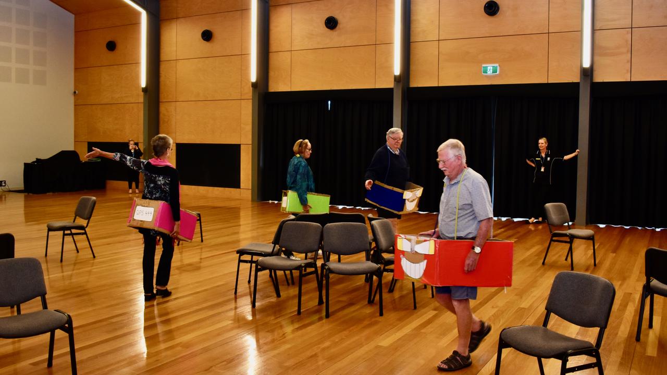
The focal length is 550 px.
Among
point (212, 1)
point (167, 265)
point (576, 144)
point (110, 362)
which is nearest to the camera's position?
point (110, 362)

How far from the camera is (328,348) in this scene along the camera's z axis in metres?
4.03

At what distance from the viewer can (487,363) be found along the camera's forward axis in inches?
148

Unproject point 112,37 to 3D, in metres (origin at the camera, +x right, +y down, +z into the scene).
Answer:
(-6.37, -4.32, 15.94)

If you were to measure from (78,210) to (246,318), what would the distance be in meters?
3.65

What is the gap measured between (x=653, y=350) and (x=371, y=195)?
9.30 feet

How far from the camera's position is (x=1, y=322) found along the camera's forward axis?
10.8 feet

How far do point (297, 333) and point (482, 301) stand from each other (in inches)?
78.6

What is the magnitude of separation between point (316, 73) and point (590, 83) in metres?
5.84

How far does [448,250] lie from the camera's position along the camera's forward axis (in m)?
3.45

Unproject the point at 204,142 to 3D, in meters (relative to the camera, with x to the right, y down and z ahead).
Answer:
(-3.40, -1.17, 14.58)

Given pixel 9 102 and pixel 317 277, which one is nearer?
pixel 317 277

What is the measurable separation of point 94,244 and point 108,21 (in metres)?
10.3

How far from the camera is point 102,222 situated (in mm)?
9859

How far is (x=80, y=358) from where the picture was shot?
3752mm

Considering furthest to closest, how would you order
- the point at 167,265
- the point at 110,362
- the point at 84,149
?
the point at 84,149
the point at 167,265
the point at 110,362

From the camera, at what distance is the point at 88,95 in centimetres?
1658

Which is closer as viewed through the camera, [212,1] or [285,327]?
[285,327]

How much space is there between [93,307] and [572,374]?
395cm

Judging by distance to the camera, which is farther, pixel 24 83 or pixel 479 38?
pixel 24 83

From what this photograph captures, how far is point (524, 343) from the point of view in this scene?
9.96ft

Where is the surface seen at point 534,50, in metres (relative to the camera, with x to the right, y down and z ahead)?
(3.89, -2.65, 10.73)

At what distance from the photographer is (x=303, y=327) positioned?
14.8 ft
